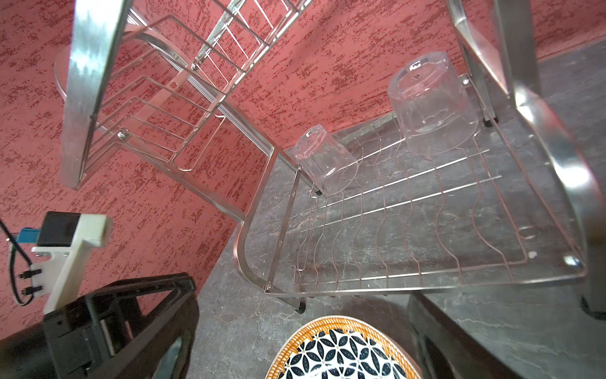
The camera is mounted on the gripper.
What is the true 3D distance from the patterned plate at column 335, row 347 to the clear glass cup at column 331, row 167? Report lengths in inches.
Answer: 9.1 inches
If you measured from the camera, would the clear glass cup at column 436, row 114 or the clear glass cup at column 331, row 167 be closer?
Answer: the clear glass cup at column 436, row 114
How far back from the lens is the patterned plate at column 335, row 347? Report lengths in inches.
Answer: 9.8 inches
